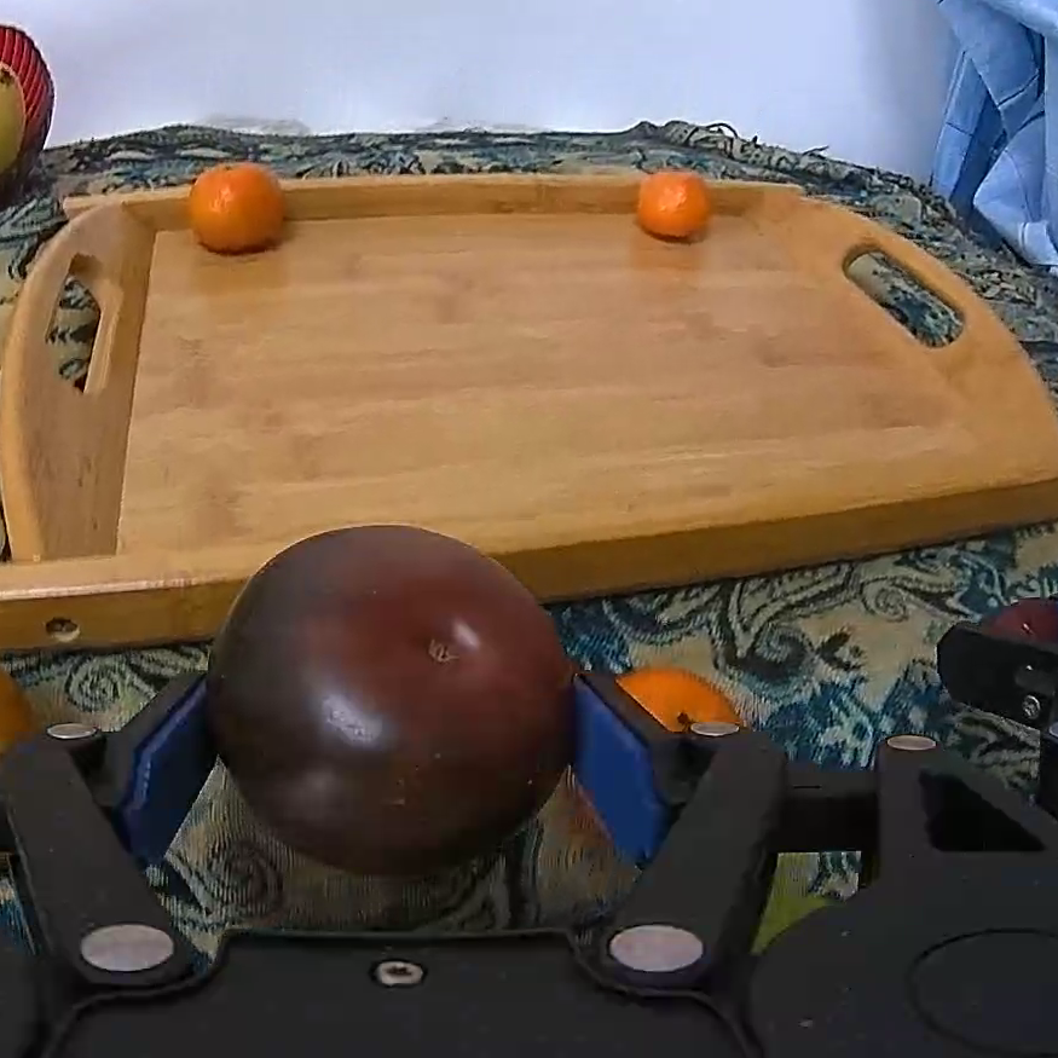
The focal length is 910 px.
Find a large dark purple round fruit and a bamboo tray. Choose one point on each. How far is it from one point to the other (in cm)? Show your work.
Large dark purple round fruit: pixel (391, 701), depth ~ 12.5 cm
Bamboo tray: pixel (478, 358), depth ~ 31.4 cm
Offset in the image plane ~ 7.7 cm
Depth offset = 31.4 - 12.5 = 18.9 cm
Distance = sqrt(offset in the image plane**2 + depth offset**2) = sqrt(7.7**2 + 18.9**2) = 20.4 cm
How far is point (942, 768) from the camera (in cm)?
8.4
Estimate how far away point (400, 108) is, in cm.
67.8
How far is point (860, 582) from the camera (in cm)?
24.1
